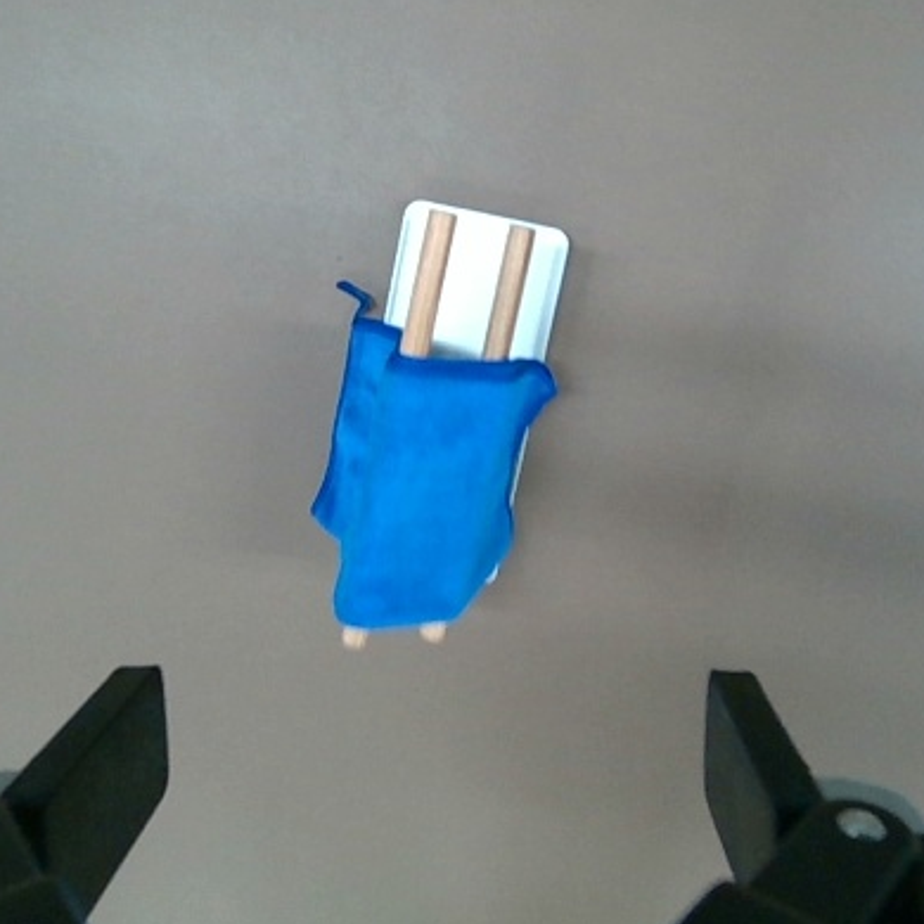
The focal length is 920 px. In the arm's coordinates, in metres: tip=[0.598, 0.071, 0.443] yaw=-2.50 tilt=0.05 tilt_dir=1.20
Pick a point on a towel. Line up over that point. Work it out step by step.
Towel: at (422, 489)
Where the gripper would land: (501, 422)
Offset right in the picture ~ -0.042 m
Offset up in the picture ~ -0.033 m
Picture right, in the arm's axes = (cos(yaw), sin(yaw)) = (cos(-2.50), sin(-2.50)) = (-0.801, -0.598)
Picture up, in the arm's axes = (-sin(yaw), cos(yaw)) = (0.598, -0.801)
Move = offset right * picture right + offset up * picture up = -0.042 * (-0.801, -0.598) + (-0.033) * (0.598, -0.801) = (0.014, 0.052) m
New position = tip + move = (0.598, 0.071) + (0.014, 0.052) = (0.612, 0.123) m
Length of the move = sqrt(0.014**2 + 0.052**2) = 0.054 m
Lined up already (within 0.02 m)? 0.054 >= 0.02, so no
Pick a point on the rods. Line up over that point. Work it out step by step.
Rods: at (430, 290)
Where the gripper would land: (501, 422)
Offset right in the picture ~ -0.035 m
Offset up in the picture ~ 0.074 m
Picture right, in the arm's axes = (cos(yaw), sin(yaw)) = (cos(-2.50), sin(-2.50)) = (-0.801, -0.598)
Picture up, in the arm's axes = (-sin(yaw), cos(yaw)) = (0.598, -0.801)
Move = offset right * picture right + offset up * picture up = -0.035 * (-0.801, -0.598) + 0.074 * (0.598, -0.801) = (0.072, -0.038) m
New position = tip + move = (0.598, 0.071) + (0.072, -0.038) = (0.670, 0.033) m
Length of the move = sqrt(0.072**2 + (-0.038)**2) = 0.081 m
Lined up already (within 0.02 m)? 0.081 >= 0.02, so no
